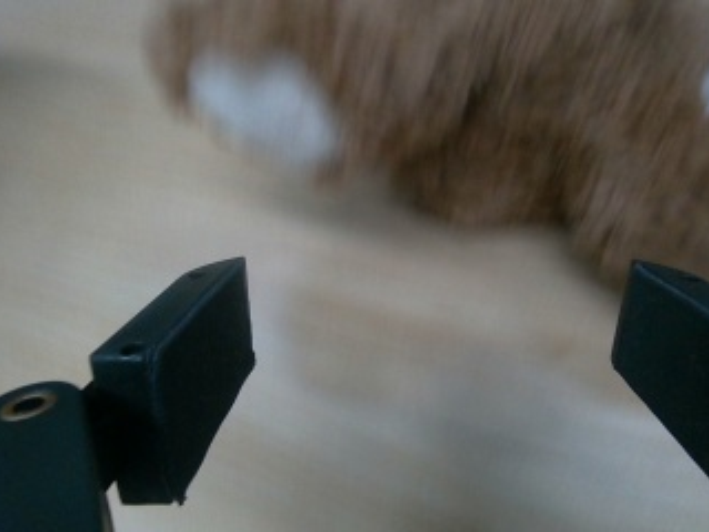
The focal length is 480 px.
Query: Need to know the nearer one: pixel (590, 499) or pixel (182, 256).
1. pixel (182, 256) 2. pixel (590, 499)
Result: 2
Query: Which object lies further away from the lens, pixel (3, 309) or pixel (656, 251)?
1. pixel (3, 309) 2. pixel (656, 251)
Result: 1
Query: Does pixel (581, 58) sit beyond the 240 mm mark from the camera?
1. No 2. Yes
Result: 1
